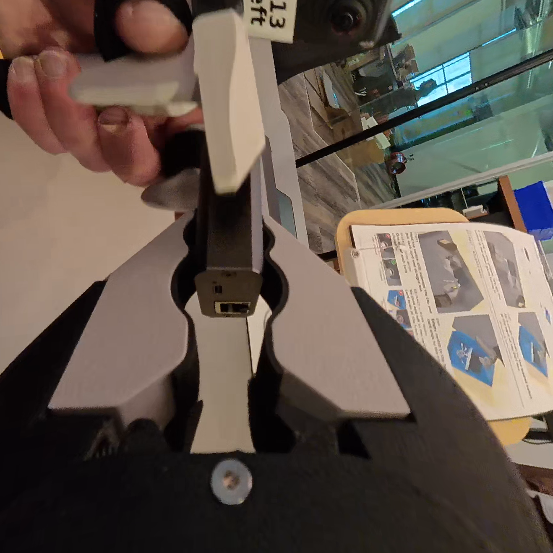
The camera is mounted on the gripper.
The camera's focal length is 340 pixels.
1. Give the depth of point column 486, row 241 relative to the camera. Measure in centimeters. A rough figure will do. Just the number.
59
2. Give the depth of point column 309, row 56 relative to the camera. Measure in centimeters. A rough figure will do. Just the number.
116
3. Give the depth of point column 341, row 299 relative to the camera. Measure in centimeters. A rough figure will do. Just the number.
9
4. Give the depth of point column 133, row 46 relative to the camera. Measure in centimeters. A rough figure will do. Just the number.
10
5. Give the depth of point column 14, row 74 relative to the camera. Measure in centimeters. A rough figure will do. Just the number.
12
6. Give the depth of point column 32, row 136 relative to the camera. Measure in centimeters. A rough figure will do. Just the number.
14
